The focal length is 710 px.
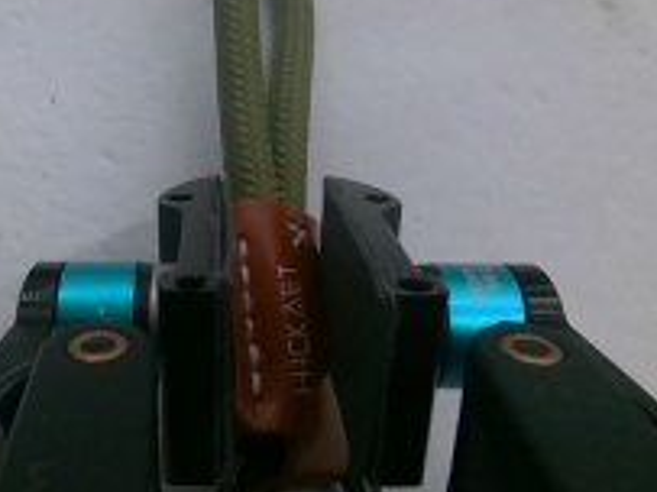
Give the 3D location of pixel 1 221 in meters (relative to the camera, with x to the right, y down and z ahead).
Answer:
(-0.056, -0.004, 0.113)

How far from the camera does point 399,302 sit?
0.255 ft

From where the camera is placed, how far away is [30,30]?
0.129 meters

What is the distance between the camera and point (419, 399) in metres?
0.082

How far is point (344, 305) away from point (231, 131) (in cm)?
3.2

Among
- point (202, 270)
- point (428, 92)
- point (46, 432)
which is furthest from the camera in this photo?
point (428, 92)

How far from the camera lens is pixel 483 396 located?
7.5 centimetres

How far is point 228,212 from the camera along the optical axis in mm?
98

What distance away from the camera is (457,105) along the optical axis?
0.142 m

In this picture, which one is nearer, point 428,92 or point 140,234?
point 140,234

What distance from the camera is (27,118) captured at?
12.2 cm

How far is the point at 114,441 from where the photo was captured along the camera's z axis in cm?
5.9

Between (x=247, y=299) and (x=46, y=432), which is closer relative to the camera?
(x=46, y=432)

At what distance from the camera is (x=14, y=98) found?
0.123 m

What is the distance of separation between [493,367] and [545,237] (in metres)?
0.064

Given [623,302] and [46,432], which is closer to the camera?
[46,432]

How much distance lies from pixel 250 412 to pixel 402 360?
0.021 m

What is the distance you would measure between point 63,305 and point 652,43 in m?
0.134

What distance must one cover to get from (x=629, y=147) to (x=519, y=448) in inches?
3.78

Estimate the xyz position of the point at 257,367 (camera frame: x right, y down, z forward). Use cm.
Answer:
(-0.9, 1.5, 9.0)

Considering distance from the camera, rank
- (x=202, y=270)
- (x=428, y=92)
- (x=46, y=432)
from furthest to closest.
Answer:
(x=428, y=92), (x=202, y=270), (x=46, y=432)

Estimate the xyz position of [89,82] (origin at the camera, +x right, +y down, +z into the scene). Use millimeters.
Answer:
(-45, -31, 127)

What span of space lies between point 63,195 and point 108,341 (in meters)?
0.054
